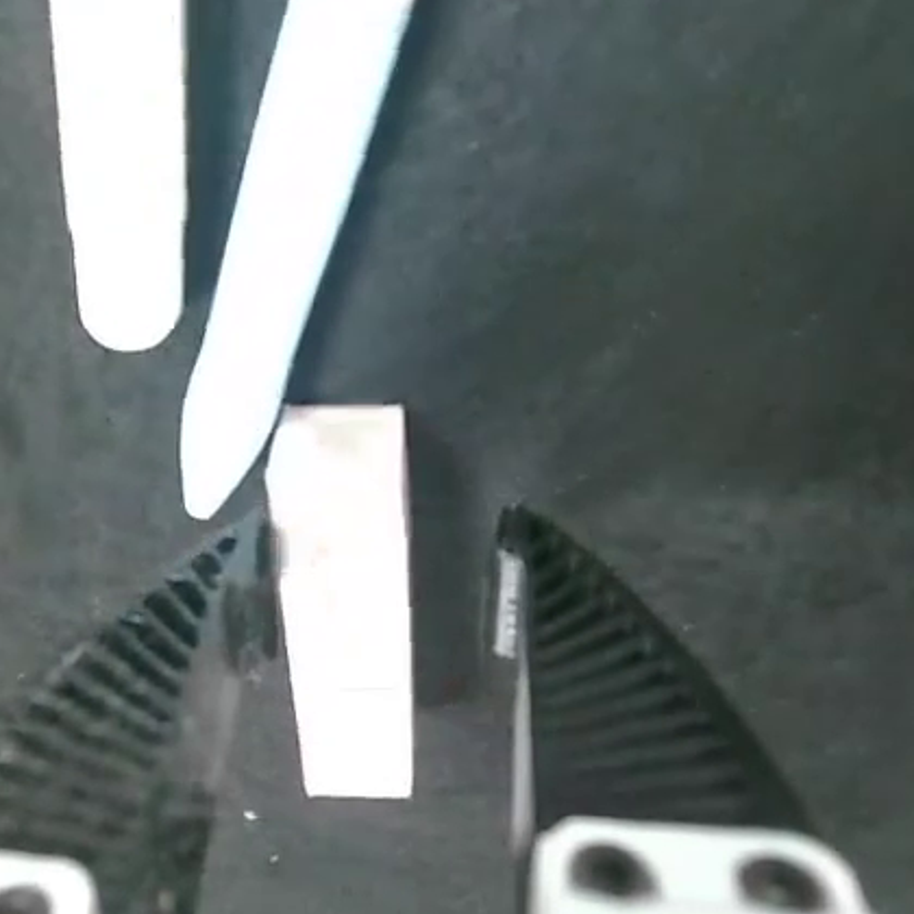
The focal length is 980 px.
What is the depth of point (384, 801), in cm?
16.6
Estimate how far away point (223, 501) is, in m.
0.133
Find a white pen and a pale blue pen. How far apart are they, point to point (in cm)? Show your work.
White pen: at (118, 131), depth ≈ 10.2 cm
Pale blue pen: at (303, 173), depth ≈ 10.2 cm
Gap across the image ≈ 1.9 cm
Depth gap = 10.2 - 10.2 = 0.0 cm
Straight-line distance = √(gap across the image² + depth gap²) = √(1.9² + 0.0²) = 1.9 cm
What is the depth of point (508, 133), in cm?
10.6
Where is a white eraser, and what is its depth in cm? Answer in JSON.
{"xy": [344, 610], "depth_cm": 13.0}
